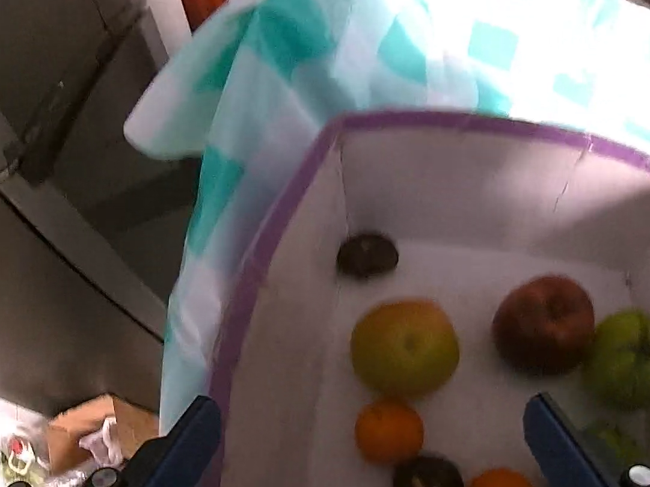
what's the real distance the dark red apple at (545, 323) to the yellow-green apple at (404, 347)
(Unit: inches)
3 inches.
